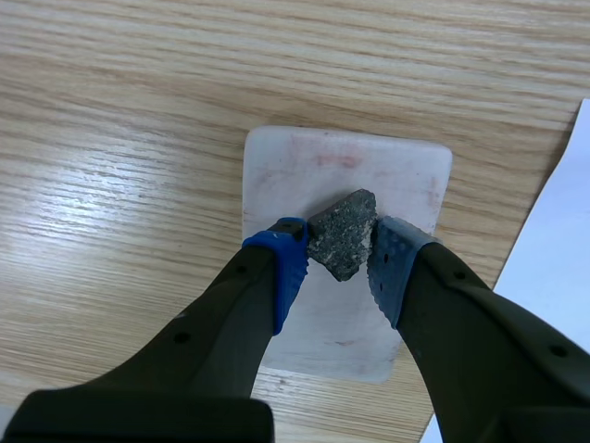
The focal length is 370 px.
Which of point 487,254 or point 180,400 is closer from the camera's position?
point 180,400

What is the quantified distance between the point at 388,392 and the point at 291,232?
108mm

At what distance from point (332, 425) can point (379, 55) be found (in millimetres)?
181

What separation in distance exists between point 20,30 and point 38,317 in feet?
0.431

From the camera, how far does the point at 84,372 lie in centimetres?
19.5

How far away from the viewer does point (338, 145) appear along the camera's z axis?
11.1cm

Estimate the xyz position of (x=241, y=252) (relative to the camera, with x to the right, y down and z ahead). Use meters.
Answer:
(-0.016, 0.009, 0.110)

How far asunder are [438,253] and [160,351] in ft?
0.254

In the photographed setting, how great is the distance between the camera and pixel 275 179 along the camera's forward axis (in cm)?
11.8

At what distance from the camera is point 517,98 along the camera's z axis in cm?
11.0

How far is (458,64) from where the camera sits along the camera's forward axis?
10.8 cm

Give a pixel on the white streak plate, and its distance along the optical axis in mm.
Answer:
(346, 165), 114 mm

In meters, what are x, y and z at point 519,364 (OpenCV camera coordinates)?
(0.043, 0.028, 0.068)

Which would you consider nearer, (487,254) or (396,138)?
(396,138)

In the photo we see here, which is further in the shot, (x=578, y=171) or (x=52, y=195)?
(x=52, y=195)

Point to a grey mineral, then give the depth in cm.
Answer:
[343, 229], 12.9 cm

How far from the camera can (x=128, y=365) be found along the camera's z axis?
0.067 m

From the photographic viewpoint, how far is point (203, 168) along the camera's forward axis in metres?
0.132

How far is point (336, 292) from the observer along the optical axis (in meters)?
0.136
